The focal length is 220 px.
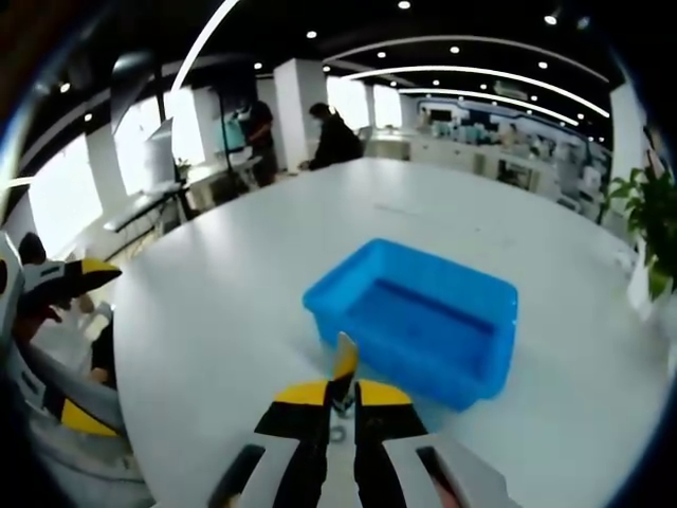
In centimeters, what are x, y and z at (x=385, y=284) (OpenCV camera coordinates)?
(5.2, 1.8, 26.1)

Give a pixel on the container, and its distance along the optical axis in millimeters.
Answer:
(418, 318), 220 millimeters

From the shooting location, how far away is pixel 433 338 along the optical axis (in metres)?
0.20

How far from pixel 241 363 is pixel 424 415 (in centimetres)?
17.3

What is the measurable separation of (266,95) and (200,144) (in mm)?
1500

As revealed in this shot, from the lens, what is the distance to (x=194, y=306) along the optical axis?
26.2cm

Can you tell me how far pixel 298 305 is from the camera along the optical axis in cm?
25.5

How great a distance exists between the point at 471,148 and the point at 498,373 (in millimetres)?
2512

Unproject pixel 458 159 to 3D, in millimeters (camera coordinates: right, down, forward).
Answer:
(1208, -1134, 1891)

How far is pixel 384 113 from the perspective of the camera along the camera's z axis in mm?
4543

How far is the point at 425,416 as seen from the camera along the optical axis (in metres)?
0.14

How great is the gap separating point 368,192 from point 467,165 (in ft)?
6.50

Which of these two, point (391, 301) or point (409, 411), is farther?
point (391, 301)

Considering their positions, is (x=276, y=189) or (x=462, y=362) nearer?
(x=462, y=362)

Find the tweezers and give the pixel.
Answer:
(346, 361)

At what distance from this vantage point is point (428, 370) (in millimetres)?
133

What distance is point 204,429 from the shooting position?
13.2cm

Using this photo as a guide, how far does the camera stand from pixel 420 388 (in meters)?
0.15

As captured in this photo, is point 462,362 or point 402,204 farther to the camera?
point 402,204
